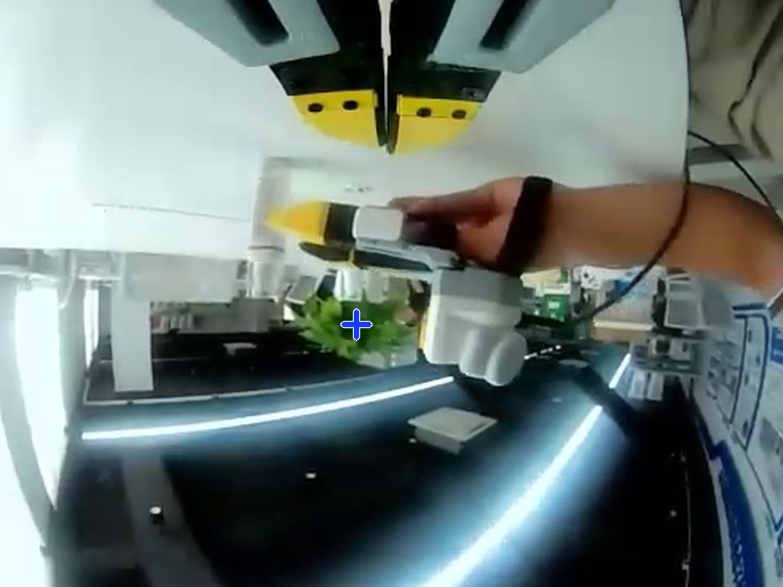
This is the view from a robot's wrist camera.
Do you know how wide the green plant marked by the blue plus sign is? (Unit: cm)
17.7 centimetres
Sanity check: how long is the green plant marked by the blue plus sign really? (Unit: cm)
35.7 centimetres
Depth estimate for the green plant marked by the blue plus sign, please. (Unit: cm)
98.2 centimetres
